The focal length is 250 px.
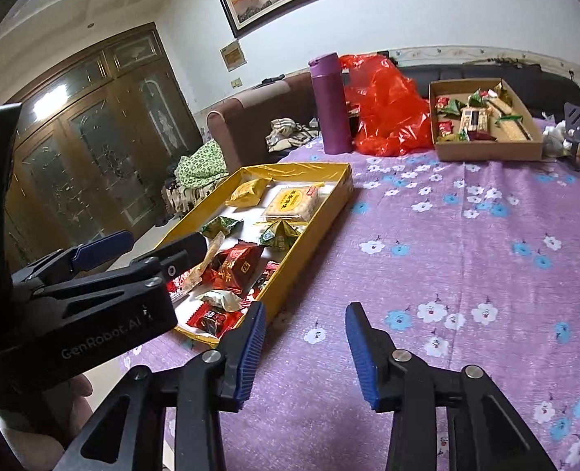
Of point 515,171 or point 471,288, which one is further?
point 515,171

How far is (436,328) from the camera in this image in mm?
173

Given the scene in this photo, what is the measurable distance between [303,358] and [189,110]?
3.697 meters

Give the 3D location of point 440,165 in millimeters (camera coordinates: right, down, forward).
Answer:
(248, -119, 355)

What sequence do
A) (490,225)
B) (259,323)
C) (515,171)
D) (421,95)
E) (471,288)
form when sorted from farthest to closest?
(421,95), (515,171), (490,225), (471,288), (259,323)

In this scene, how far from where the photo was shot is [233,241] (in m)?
0.370

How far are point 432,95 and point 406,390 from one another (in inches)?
24.50

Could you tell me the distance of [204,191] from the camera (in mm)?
1978

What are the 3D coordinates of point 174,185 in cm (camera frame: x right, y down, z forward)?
(-116.9, -50.5, 234.0)

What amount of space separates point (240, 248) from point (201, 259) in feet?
0.514

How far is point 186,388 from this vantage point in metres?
0.061

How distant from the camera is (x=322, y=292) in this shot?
0.251 metres

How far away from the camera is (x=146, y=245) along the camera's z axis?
2.566 meters

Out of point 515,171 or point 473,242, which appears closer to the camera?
point 473,242

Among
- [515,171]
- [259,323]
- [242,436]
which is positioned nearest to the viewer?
[259,323]

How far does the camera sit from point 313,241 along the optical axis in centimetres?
28.6

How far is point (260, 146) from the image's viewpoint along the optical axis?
1519 millimetres

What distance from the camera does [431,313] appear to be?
0.186m

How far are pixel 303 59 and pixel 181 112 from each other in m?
2.015

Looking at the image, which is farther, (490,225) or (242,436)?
(490,225)

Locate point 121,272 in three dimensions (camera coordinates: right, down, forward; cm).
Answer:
(-7.0, 1.4, 8.7)

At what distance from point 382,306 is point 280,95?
5.434 feet

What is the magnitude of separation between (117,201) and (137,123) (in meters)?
1.004
